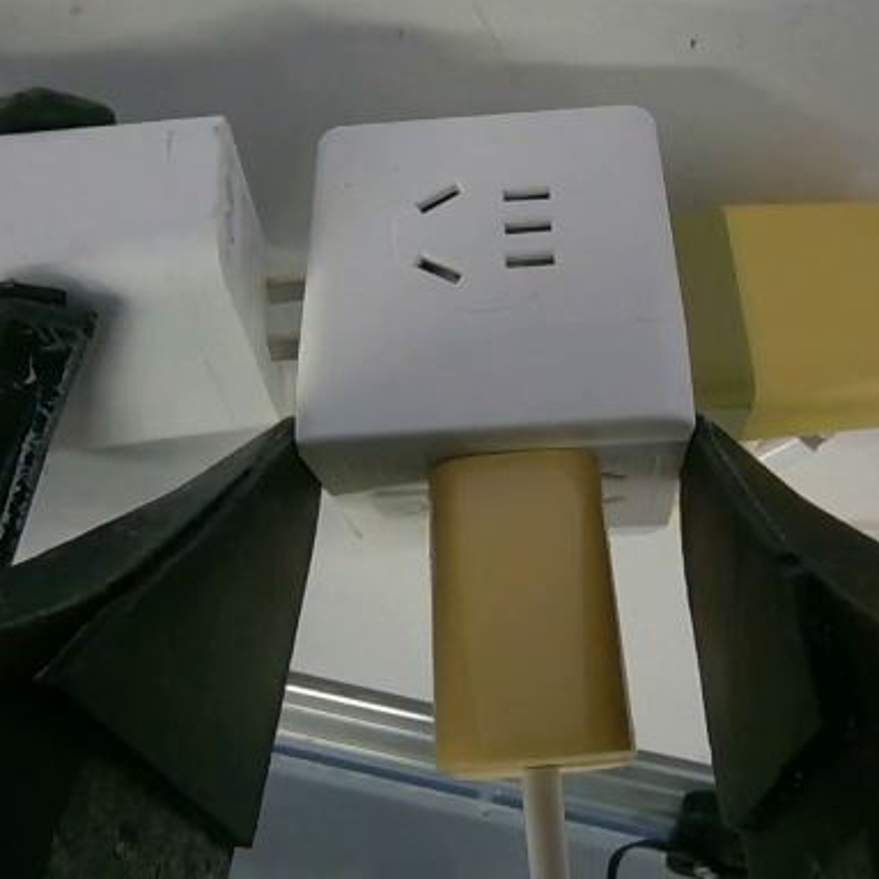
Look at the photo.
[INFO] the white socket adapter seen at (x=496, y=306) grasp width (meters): 0.058
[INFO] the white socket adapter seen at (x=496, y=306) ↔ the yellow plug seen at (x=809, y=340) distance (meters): 0.058
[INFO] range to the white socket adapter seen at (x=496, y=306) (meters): 0.137
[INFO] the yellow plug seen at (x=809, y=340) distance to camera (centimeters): 15.7
